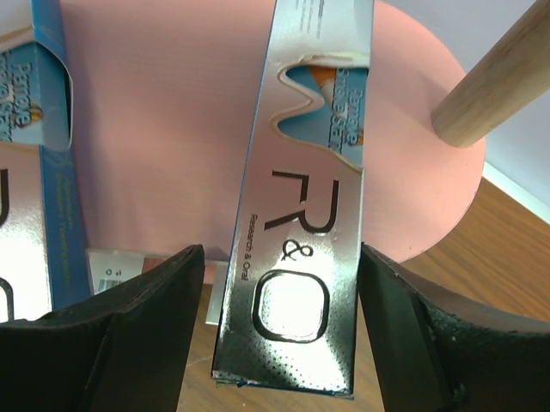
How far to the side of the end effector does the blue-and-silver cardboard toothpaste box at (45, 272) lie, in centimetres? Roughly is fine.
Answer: From here, 8 cm to the left.
